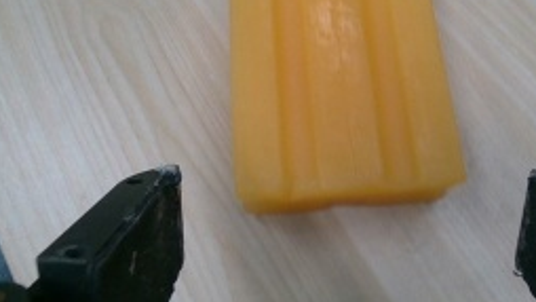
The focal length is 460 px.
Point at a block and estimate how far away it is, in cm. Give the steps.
Pixel: (345, 112)
Opposite edges: (232, 66), (440, 53)
Apparent size = sqrt((440 - 232)^2 + (66 - 53)^2) = 208 px
Physical size: about 6.9 cm
Depth = focal length * physical size / apparent size = 460 * 6.9 / 208 = 15.3 cm
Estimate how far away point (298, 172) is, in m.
0.140
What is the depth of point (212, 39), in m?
0.187
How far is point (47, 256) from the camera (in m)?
0.063
